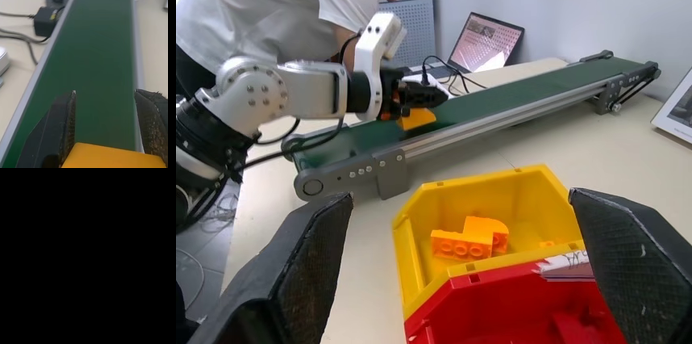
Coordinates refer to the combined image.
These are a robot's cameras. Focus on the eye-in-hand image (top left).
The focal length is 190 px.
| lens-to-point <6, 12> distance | 38 cm |
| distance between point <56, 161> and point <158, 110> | 4 cm |
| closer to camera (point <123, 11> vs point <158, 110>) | point <158, 110> |
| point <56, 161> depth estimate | 6 cm |
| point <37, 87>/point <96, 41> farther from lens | point <96, 41> |
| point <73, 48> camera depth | 21 cm |
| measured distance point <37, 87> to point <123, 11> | 18 cm |
